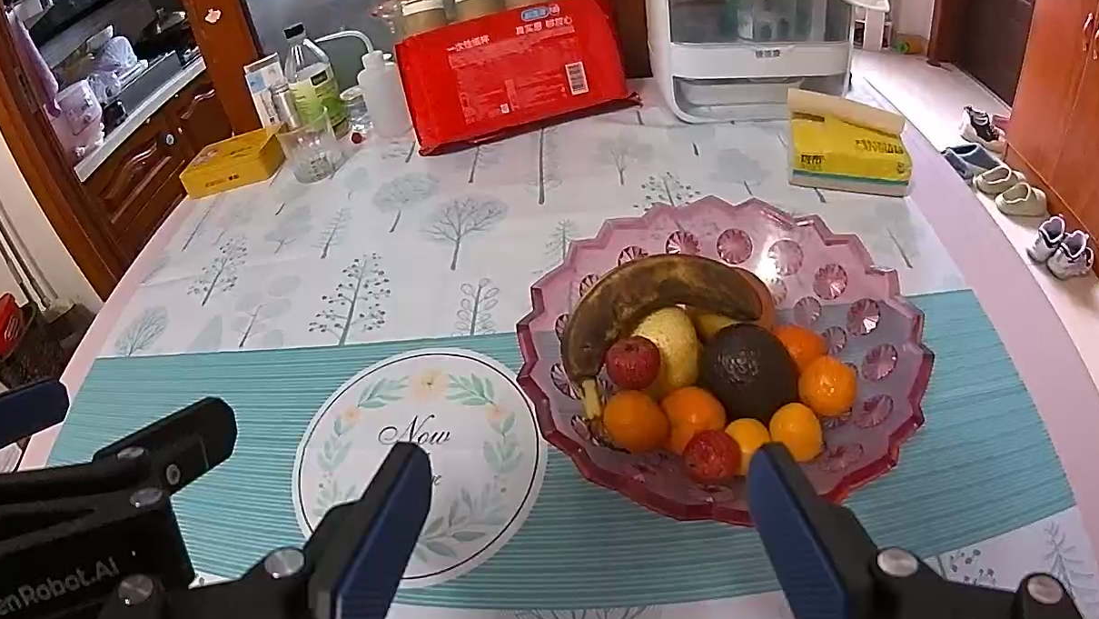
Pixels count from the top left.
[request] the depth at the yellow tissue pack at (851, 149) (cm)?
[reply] around 52.3 centimetres
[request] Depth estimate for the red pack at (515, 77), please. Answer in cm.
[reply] around 65.8 centimetres
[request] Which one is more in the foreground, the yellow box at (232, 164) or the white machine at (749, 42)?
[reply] the white machine
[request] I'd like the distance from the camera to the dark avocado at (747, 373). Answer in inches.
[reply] around 13.0 inches
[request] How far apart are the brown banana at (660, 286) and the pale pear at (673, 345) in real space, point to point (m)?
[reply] around 0.038 metres
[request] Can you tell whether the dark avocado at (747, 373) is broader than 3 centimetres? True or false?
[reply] true
